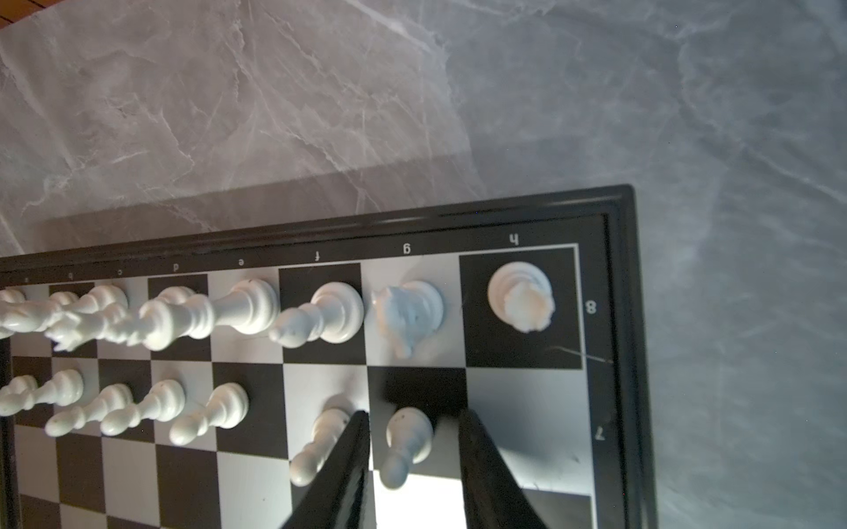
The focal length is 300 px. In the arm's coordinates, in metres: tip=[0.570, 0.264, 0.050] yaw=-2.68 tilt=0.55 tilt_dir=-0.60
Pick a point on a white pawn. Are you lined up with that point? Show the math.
White pawn: pixel (407, 435)
Where the gripper would land: (412, 422)
Gap right in the image ≈ -0.001 m
Gap up in the image ≈ -0.003 m
Image right, in the arm's axes = (cos(yaw), sin(yaw)) = (cos(-2.68), sin(-2.68)) = (-0.895, -0.445)
Image up, in the arm's axes = (-sin(yaw), cos(yaw)) = (0.445, -0.895)
Move = gap right * image right + gap up * image up = -0.001 * (-0.895, -0.445) + (-0.003) * (0.445, -0.895) = (0.000, 0.003) m
New position = tip + move = (0.570, 0.264) + (0.000, 0.003) = (0.570, 0.267) m
Distance to move = sqrt(0.000^2 + 0.003^2) = 0.003 m
Lined up (within 0.02 m)? 0.003 < 0.02, so yes
